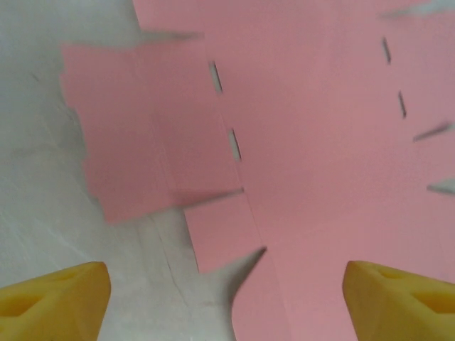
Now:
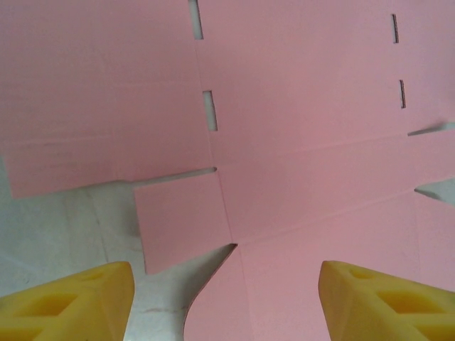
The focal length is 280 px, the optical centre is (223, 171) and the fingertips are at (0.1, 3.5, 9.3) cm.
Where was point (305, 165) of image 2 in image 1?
[320, 176]
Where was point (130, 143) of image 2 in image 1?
[177, 177]
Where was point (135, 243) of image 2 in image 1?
[188, 251]
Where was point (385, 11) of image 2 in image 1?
[377, 36]
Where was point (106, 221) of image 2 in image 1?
[166, 237]
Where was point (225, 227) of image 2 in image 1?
[256, 234]
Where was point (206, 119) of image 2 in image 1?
[231, 151]
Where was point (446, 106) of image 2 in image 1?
[447, 111]
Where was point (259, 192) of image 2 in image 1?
[281, 203]
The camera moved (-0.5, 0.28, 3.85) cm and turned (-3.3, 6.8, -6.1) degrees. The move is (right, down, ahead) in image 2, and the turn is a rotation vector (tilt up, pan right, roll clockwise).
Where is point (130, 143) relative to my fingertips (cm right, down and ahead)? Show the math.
Match in image 1: (177, 177)
Lens distortion: small, but there's too little parallax to triangulate reliably
Depth ≈ 12.3 cm
Right of the camera = (x - centre x) * depth / focal length = (130 - 223) * 12.3 / 280 = -4.1 cm
Down from the camera = (y - centre y) * depth / focal length = (143 - 171) * 12.3 / 280 = -1.2 cm
Offset = (right, down, depth) - fingertips = (-4.1, -1.2, 12.3) - (0.1, 3.5, 9.3) = (-4.2, -4.7, 3.0) cm
If I closed now, would that point be between the fingertips? no
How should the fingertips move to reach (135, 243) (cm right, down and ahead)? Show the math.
Match in image 1: (188, 251)
Lens distortion: small
Without the rotation = (188, 251) rotated by (3.3, -6.8, 6.1) degrees = (147, 230)
Disparity in y = 230 - 243 = -13 px
Pixels from centre = 230 - 171 = 59 px
Depth = (focal length * move down - pixels from centre * move ahead) / disparity = (280 * 0.28 - 59 * 3.85) / (-13) = (78.4 - 227.15) / (-13) = -148.75 / (-13) = 11.4 cm
Right of the camera = (x - centre x) * depth / focal length = (135 - 223) * 11.4 / 280 = -3.6 cm
Down from the camera = (y - centre y) * depth / focal length = (243 - 171) * 11.4 / 280 = 2.9 cm
Offset = (right, down, depth) - fingertips = (-3.6, 2.9, 11.4) - (0.1, 3.5, 9.3) = (-3.7, -0.6, 2.1) cm
If I closed now, would that point be between the fingertips? no
